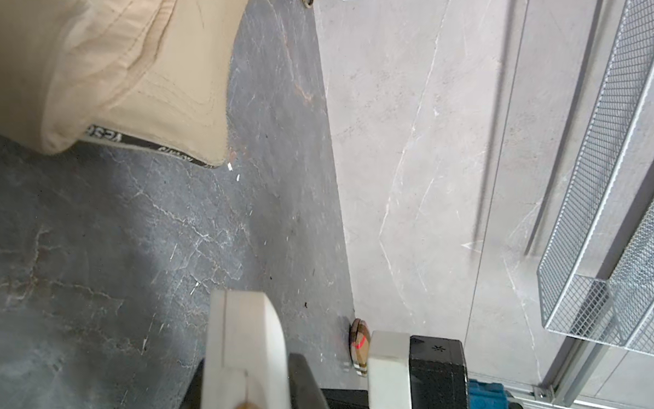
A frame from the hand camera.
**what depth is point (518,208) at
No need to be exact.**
0.63 m

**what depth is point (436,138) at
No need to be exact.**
0.56 m

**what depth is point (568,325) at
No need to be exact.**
0.62 m

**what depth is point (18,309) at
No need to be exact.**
0.10 m

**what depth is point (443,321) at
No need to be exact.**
0.88 m

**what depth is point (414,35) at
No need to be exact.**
0.46 m

